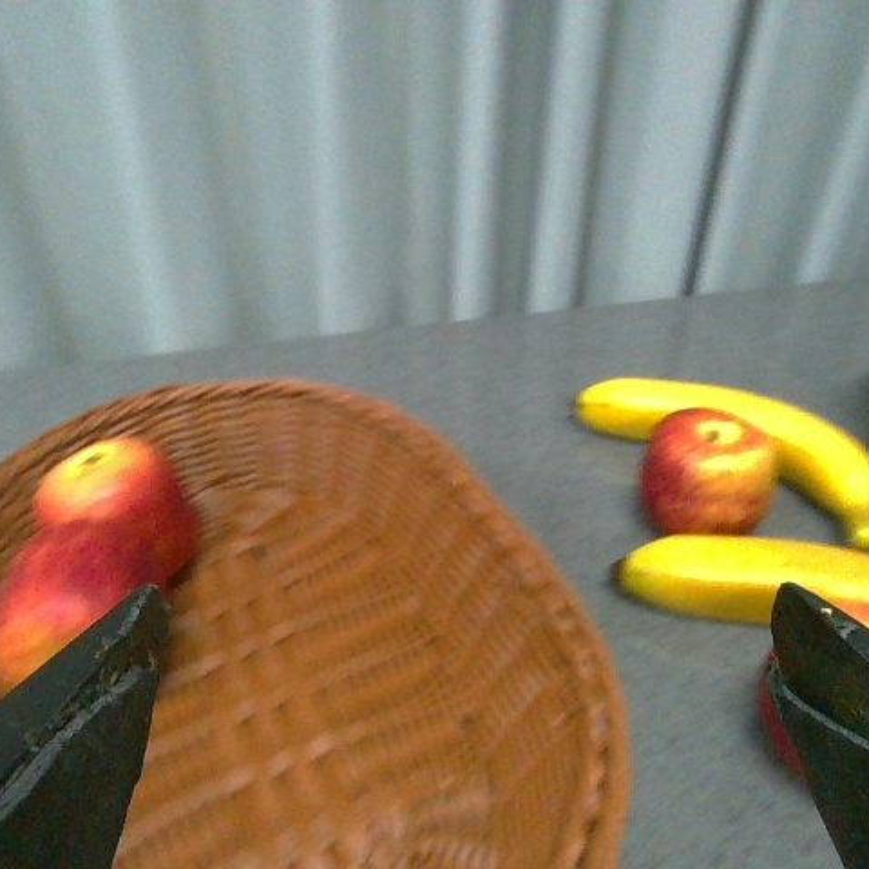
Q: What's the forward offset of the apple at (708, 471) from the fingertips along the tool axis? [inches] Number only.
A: 9.1
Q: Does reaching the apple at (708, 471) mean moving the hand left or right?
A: right
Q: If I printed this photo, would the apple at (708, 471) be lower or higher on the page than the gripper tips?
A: higher
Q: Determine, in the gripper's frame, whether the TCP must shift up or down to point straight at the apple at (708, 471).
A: down
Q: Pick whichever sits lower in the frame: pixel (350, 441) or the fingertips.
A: the fingertips
